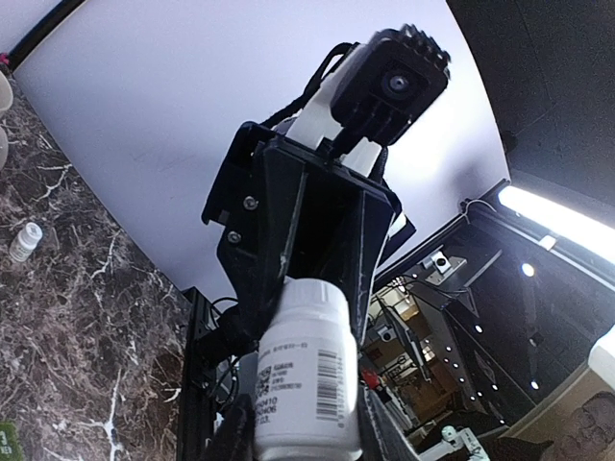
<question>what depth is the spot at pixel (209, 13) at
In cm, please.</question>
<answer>57.9 cm</answer>
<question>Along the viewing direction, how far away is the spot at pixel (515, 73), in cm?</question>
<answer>238.6 cm</answer>
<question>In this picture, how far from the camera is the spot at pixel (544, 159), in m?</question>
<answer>2.528 m</answer>
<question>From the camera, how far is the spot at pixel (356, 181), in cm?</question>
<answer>16.6 cm</answer>
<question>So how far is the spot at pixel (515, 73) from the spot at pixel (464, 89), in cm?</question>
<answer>255.5 cm</answer>
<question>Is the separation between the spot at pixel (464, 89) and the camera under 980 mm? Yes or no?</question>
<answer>Yes</answer>
